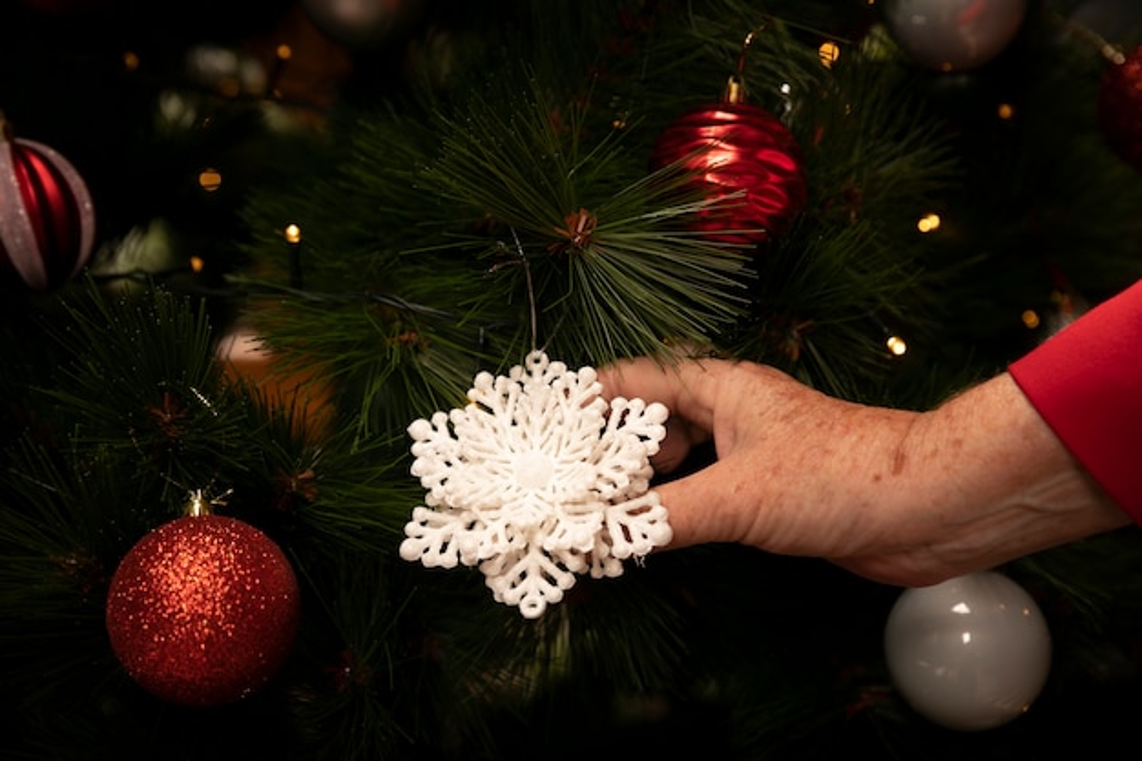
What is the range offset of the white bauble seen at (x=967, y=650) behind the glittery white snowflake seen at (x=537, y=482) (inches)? Around 6.0 inches deeper.
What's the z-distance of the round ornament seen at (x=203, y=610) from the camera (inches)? The depth is 28.1 inches.
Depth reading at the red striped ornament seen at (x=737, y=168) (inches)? It's 30.5 inches away.
